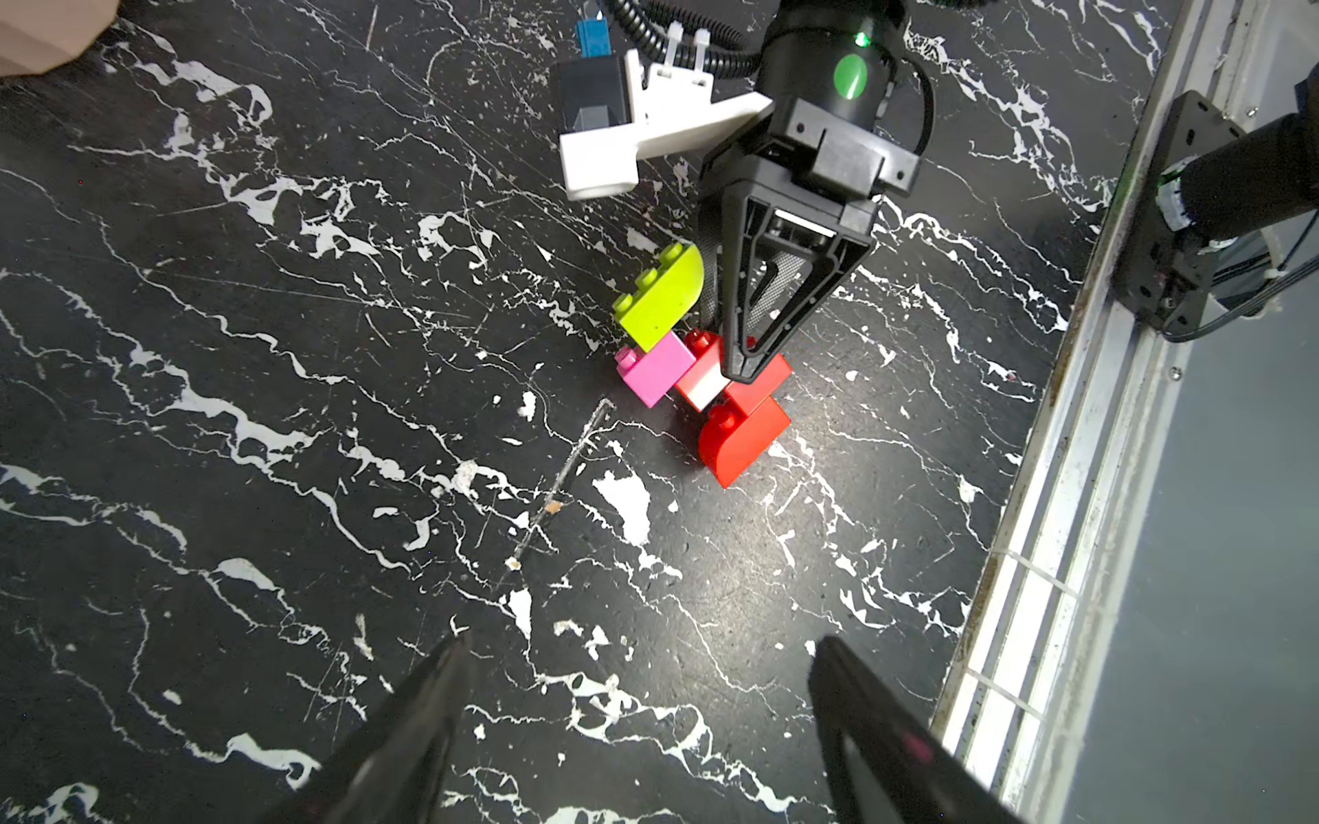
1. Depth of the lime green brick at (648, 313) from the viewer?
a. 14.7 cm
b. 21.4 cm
b
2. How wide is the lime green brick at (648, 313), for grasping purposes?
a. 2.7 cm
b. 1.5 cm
a
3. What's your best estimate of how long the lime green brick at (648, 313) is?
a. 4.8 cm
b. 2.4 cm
a
